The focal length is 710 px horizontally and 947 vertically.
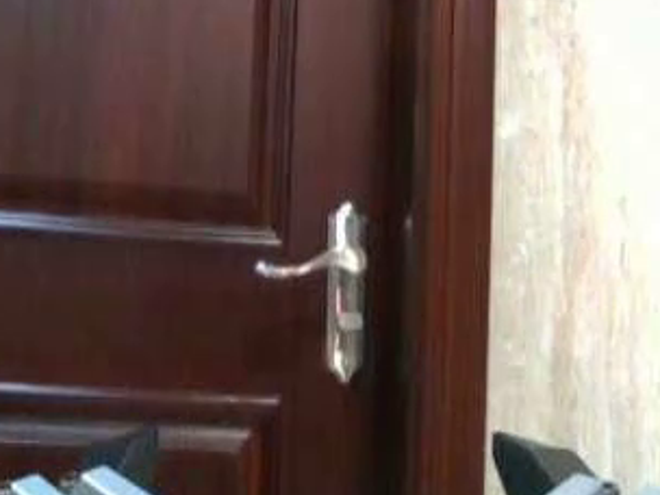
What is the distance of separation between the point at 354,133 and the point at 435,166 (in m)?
0.129

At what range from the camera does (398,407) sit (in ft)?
2.436

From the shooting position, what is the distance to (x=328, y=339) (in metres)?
0.788

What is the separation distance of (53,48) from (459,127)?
0.439m

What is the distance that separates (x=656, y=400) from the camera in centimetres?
74.5

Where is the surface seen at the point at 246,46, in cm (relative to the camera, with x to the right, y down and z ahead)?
(-9.4, -17.0, 78.5)

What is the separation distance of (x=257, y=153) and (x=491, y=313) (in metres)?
0.283

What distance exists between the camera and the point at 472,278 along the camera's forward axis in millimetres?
697

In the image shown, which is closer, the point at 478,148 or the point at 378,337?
the point at 478,148

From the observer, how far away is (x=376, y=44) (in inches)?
31.71

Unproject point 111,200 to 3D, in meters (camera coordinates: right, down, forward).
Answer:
(-0.238, -0.038, 0.756)

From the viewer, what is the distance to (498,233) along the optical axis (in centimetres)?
72.5

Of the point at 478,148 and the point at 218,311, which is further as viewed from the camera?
the point at 218,311

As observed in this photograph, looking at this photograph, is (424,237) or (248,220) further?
(248,220)

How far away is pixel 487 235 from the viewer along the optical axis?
0.701 m

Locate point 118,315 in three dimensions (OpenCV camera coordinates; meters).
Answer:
(-0.230, 0.055, 0.755)

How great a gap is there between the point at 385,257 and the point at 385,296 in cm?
3.2

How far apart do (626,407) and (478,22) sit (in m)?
0.330

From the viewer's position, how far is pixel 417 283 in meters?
0.715

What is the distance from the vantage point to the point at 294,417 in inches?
30.81

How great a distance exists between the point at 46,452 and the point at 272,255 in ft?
0.947
